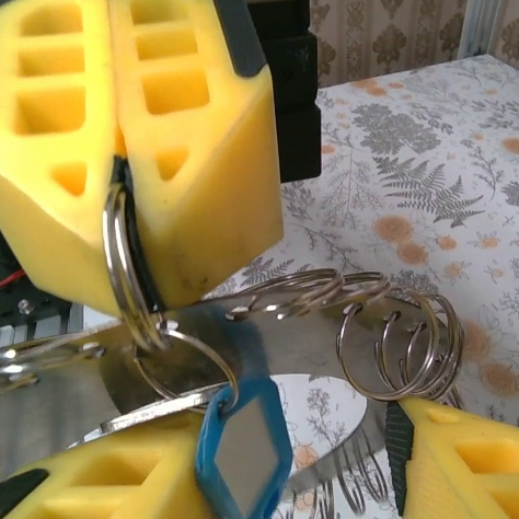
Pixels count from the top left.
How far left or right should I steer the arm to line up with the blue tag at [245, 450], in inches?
Measured sideways from the fingers, the position of the blue tag at [245, 450] is 0.5 inches left.

